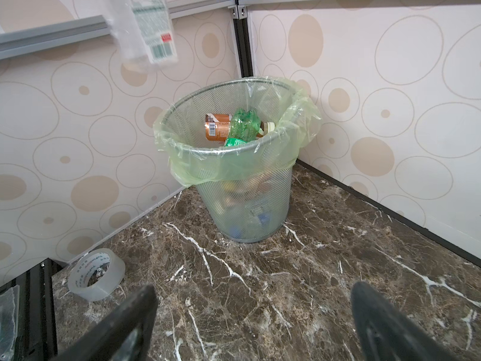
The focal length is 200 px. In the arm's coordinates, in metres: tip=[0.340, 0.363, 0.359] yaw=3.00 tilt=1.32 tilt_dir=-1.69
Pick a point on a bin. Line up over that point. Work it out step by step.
Bin: at (240, 177)
Where the gripper would land: below the picture
Error right in the picture ≈ -0.033 m
Error up in the picture ≈ 0.213 m
Picture right, in the arm's axes = (cos(yaw), sin(yaw)) = (cos(3.00), sin(3.00)) = (-0.990, 0.141)
Picture up, in the arm's axes = (-sin(yaw), cos(yaw)) = (-0.141, -0.990)
Move = error right × picture right + error up × picture up = -0.033 × (-0.990, 0.141) + 0.213 × (-0.141, -0.990) = (0.003, -0.216) m
New position = tip + move = (0.340, 0.363) + (0.003, -0.216) = (0.343, 0.147) m
Distance to move = √(0.003² + (-0.216)²) = 0.216 m
Lined up before moving (within 0.02 m)? 0.216 ≥ 0.02, so no
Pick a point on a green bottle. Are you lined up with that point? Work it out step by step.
Green bottle: at (245, 123)
Where the gripper would land: below the picture
Error right in the picture ≈ -0.031 m
Error up in the picture ≈ 0.371 m
Picture right, in the arm's axes = (cos(yaw), sin(yaw)) = (cos(3.00), sin(3.00)) = (-0.990, 0.141)
Picture up, in the arm's axes = (-sin(yaw), cos(yaw)) = (-0.141, -0.990)
Move = error right × picture right + error up × picture up = -0.031 × (-0.990, 0.141) + 0.371 × (-0.141, -0.990) = (-0.022, -0.372) m
New position = tip + move = (0.340, 0.363) + (-0.022, -0.372) = (0.318, -0.009) m
Distance to move = √((-0.022)² + (-0.372)²) = 0.373 m
Lined up (within 0.02 m)? 0.373 ≥ 0.02, so no
